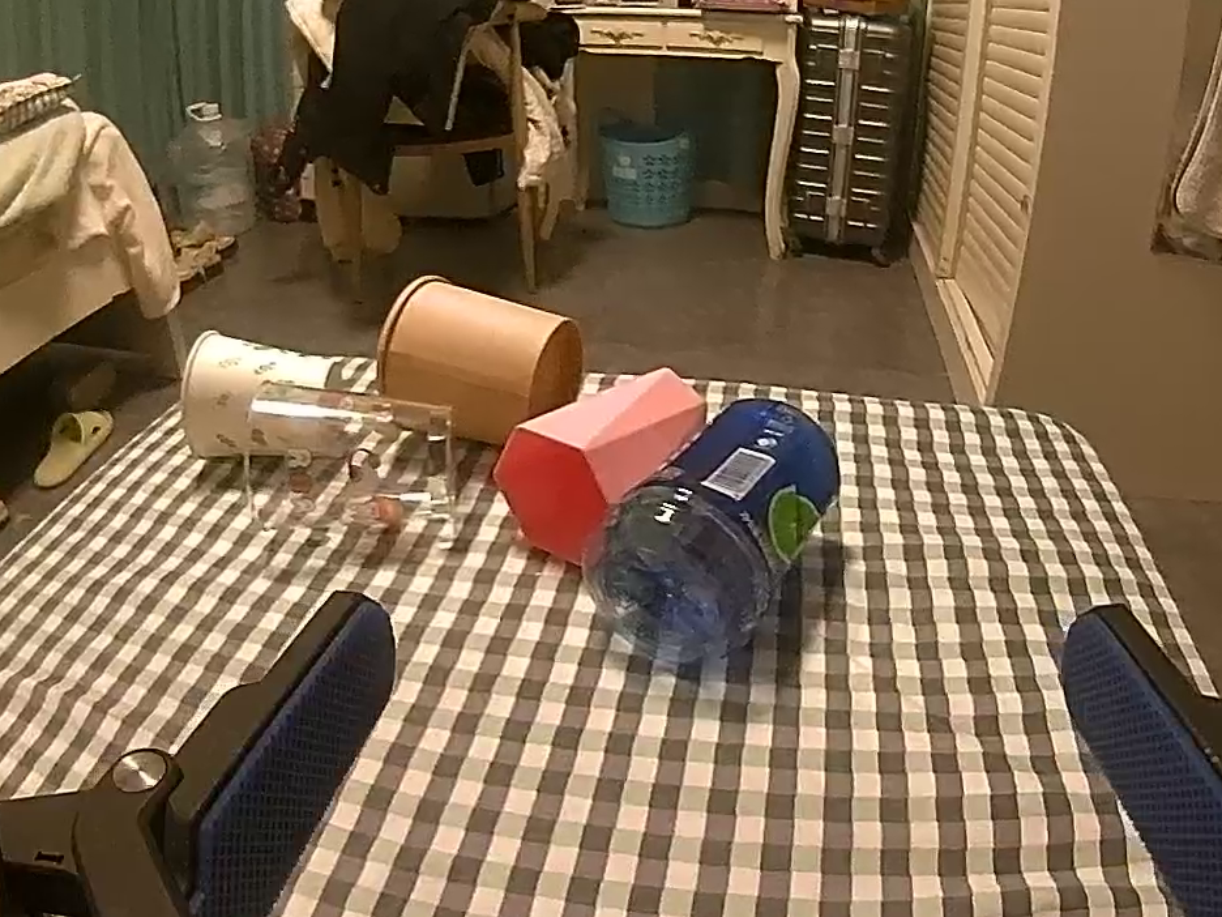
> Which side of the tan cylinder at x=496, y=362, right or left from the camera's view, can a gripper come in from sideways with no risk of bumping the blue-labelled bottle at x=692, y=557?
Left.
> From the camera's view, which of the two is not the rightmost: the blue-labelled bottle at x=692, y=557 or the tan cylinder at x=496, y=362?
The tan cylinder.
